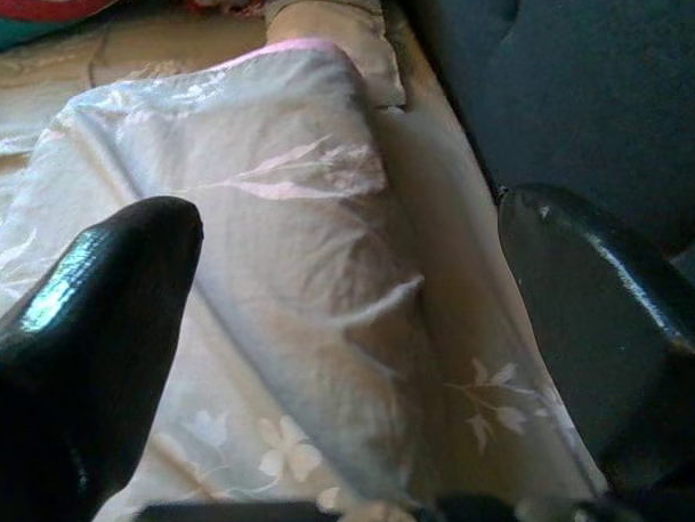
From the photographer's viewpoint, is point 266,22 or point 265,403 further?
point 266,22

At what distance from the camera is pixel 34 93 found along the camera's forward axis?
2.434 feet

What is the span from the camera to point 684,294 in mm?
60

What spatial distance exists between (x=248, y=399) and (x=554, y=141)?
284 millimetres

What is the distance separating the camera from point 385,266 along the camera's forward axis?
0.343m

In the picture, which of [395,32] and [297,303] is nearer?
[297,303]

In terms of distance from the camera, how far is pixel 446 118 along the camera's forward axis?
600 mm

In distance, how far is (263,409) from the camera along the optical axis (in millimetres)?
248

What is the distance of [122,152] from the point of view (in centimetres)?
44.0

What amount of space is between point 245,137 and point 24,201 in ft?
0.739

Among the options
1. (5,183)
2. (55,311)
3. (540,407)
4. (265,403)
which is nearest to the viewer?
(55,311)

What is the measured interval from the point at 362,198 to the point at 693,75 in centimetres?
22.2

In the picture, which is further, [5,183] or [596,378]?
[5,183]

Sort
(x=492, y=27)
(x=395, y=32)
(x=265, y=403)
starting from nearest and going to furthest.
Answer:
(x=265, y=403) < (x=492, y=27) < (x=395, y=32)

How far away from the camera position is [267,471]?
23.3cm

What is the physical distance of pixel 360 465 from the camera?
0.769 ft

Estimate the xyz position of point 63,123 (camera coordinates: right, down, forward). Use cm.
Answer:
(-30.5, -14.7, 49.0)

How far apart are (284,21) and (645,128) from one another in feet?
1.934

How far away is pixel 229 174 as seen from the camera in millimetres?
396

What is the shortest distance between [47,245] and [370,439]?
325 millimetres

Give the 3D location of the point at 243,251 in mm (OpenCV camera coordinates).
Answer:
(-76, -7, 335)

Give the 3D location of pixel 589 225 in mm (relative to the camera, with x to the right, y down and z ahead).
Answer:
(38, -5, 71)

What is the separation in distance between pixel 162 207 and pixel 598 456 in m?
0.084
